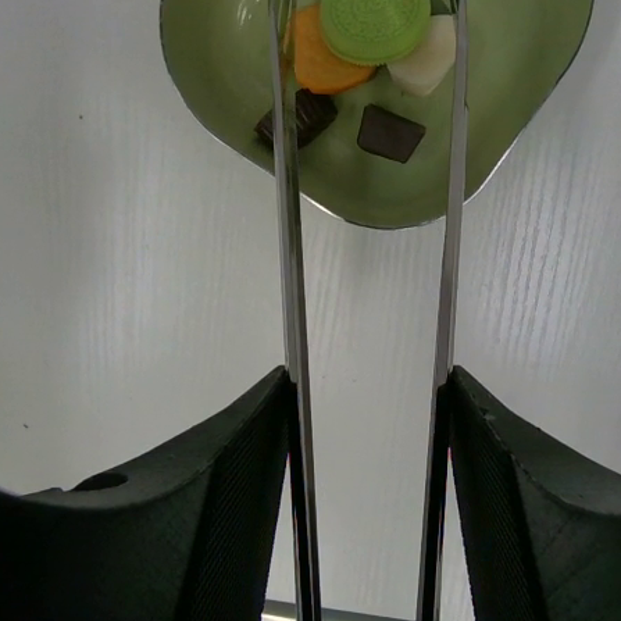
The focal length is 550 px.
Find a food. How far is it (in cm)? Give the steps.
Position in the image: (388, 135)
Edge pixels: (361, 123), (416, 147)
Span in the image = sqrt((416 - 361)^2 + (147 - 123)^2) = 60 px
Actual span ≈ 2.4 cm
Distance = focal length * actual span / span in the image = 550 * 2.4 / 60 = 22.0 cm
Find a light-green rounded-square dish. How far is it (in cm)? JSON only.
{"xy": [527, 6], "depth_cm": 22.0}
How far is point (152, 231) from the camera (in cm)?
25.9
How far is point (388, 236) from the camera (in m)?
0.257
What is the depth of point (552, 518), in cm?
6.1
